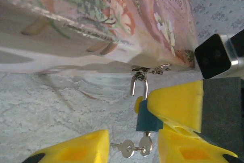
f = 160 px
- end effector centering move for the hasp at [142, 69]: 0.8 centimeters to the right; 2.3 centimeters up
- forward gap from fingertips along the approach axis to the hasp at [142, 69]: 5.1 centimeters
